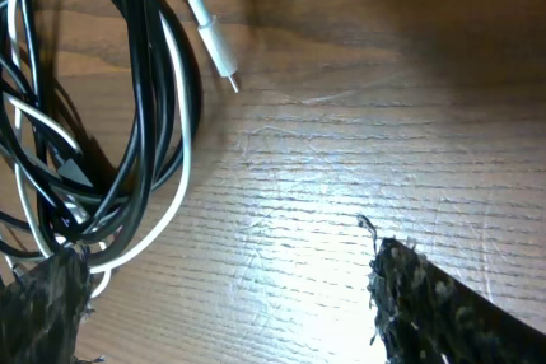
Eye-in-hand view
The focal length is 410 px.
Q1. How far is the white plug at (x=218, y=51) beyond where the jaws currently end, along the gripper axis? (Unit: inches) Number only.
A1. 3.1

